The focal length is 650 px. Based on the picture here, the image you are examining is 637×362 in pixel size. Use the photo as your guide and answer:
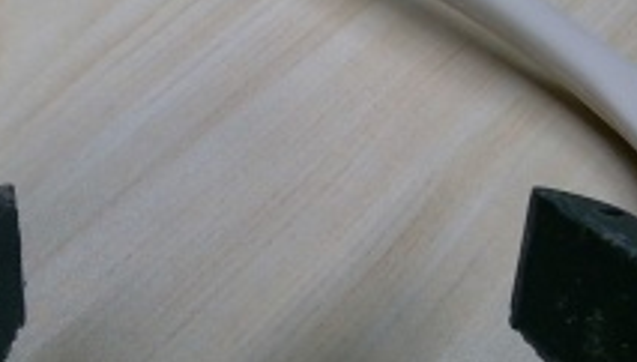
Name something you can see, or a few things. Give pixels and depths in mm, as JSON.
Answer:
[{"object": "ladle", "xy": [536, 34], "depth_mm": 162}]

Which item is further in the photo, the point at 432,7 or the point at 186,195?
the point at 432,7

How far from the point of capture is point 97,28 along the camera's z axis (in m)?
0.15

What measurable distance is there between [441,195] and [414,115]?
2.1 cm

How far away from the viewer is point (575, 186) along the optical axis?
0.16 m

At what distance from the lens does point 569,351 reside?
0.298ft

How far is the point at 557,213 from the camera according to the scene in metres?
0.09

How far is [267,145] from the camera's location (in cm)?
14.5

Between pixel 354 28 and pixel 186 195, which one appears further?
pixel 354 28

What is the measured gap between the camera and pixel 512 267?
5.72 inches

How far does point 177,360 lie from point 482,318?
2.45 inches

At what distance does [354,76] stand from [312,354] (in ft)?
0.23

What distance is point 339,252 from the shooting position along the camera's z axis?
0.14 m

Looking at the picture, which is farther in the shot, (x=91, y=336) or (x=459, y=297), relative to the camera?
(x=459, y=297)

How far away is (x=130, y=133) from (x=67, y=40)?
30mm

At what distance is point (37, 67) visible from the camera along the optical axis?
0.14 meters

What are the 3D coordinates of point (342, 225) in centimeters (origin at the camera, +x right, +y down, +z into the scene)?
(0.4, 0.9, 14.0)

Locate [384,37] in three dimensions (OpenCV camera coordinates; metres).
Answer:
(0.016, -0.036, 0.169)
